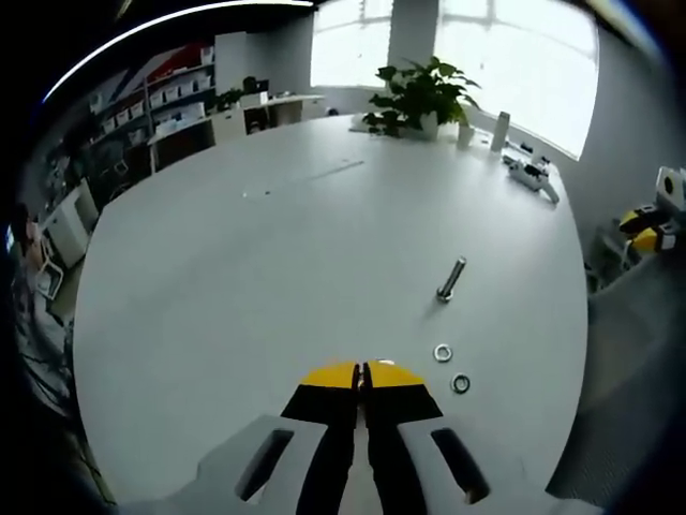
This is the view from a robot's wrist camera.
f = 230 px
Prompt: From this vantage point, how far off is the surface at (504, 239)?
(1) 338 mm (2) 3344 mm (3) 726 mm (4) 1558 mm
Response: (1)

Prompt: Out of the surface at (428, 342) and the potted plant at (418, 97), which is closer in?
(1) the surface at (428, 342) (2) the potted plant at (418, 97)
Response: (1)

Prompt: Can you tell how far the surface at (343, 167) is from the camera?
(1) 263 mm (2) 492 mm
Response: (2)

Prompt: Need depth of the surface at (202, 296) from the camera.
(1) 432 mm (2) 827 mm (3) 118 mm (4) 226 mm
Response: (4)

